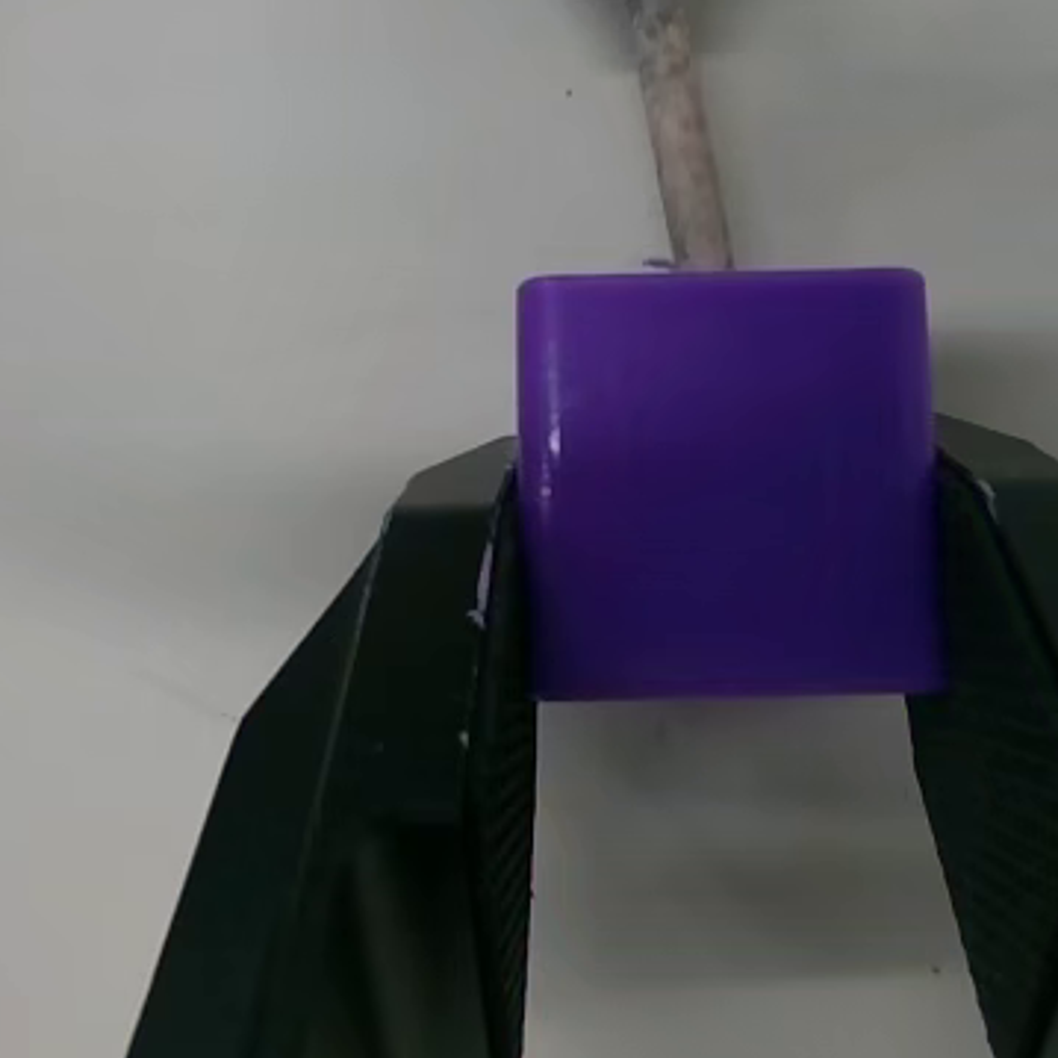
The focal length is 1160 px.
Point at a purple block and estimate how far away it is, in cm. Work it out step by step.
Position in the image: (723, 428)
Opposite edges: (723, 276), (734, 694)
Span in pixels = sqrt((734 - 723)**2 + (694 - 276)**2) = 418 px
Actual span ~ 2.9 cm
Distance from the camera = focal length * actual span / span in pixels = 1160 * 2.9 / 418 = 8.0 cm
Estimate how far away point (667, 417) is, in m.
0.08
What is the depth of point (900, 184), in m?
0.10
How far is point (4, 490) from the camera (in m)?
0.11
